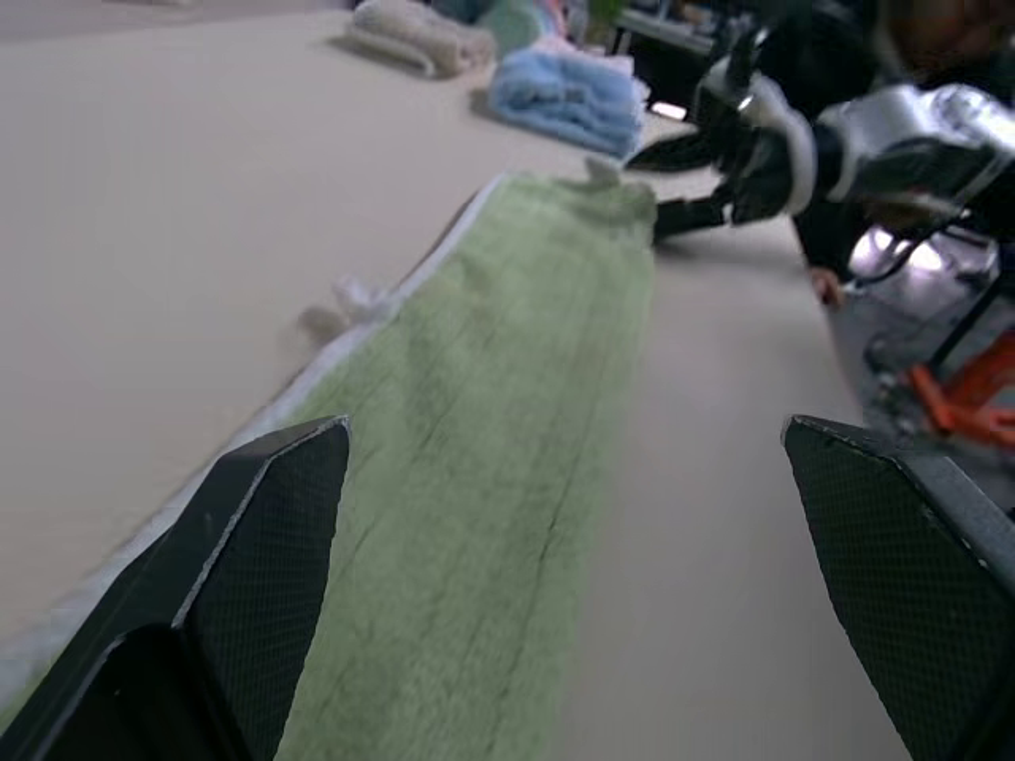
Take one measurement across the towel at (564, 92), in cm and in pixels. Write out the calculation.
True size: about 14.7 cm
Edges: (496, 71), (643, 118)
Apparent size = sqrt((643 - 496)^2 + (118 - 71)^2) = 154 px
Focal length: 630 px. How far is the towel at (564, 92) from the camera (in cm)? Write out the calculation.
Depth = focal length * true size / apparent size = 630 * 14.7 / 154 = 60.1 cm
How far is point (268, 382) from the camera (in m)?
0.215
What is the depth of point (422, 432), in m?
0.214
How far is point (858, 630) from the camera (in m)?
0.080
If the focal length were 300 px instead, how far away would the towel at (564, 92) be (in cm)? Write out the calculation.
Depth = focal length * true size / apparent size = 300 * 14.7 / 154 = 28.6 cm
